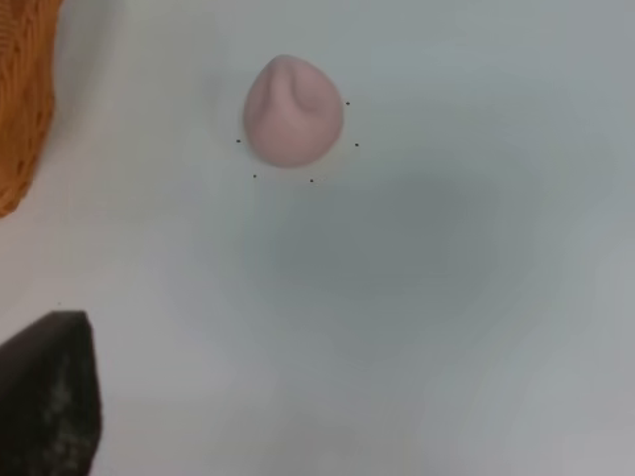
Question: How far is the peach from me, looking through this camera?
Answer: Around 47.3 cm.

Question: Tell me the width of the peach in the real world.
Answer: roughly 6.2 cm

